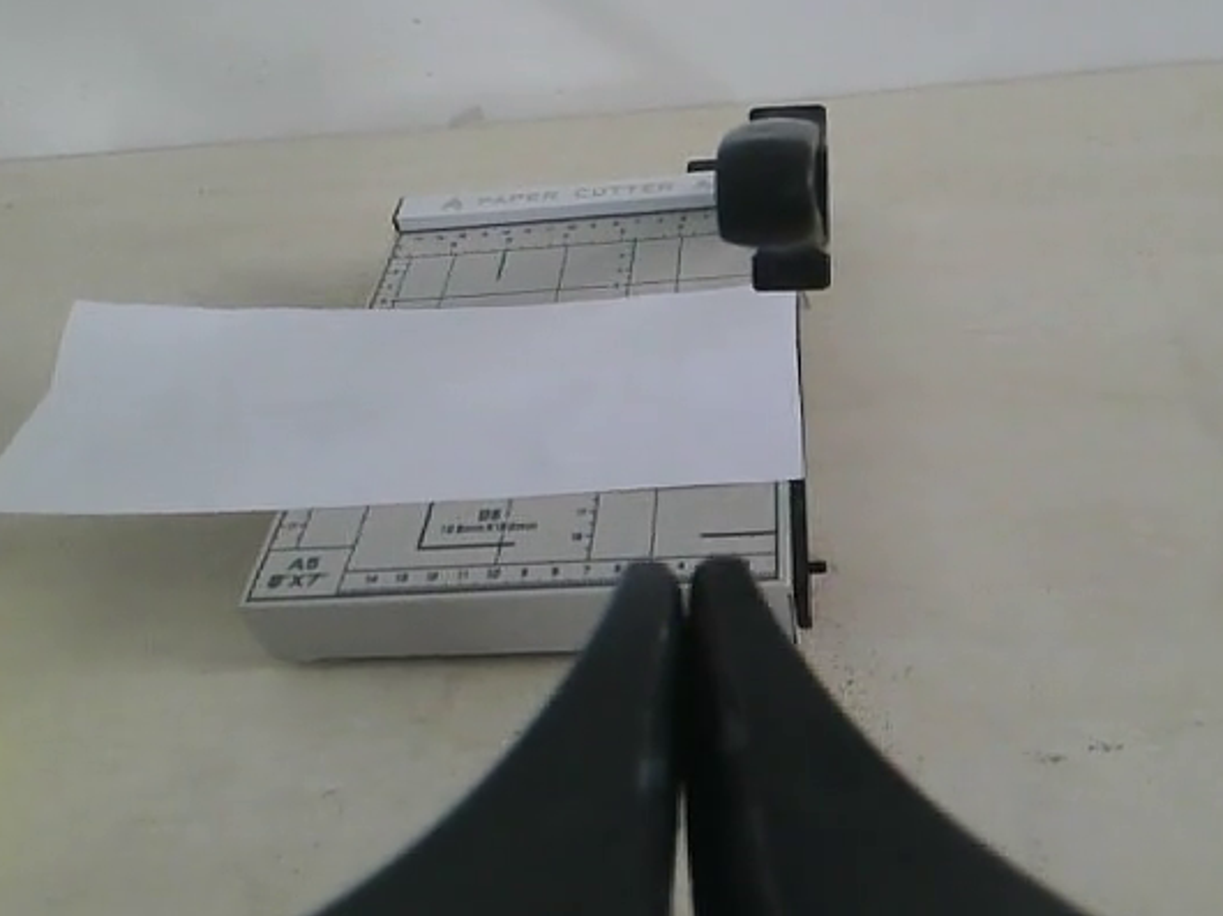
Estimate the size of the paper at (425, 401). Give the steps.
Real size ~ 29.2 cm
Endpoints: (38, 410), (797, 394)
Size in the image = sqrt((797 - 38)**2 + (410 - 394)**2) = 759 px
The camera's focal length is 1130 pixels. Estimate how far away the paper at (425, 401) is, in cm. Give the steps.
Depth = focal length * real size / size in the image = 1130 * 29.2 / 759 = 43.5 cm
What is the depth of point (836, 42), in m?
0.605
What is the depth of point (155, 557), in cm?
44.0
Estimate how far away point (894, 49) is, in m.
0.605
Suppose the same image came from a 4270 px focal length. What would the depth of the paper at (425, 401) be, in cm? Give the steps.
Depth = focal length * real size / size in the image = 4270 * 29.2 / 759 = 164.3 cm
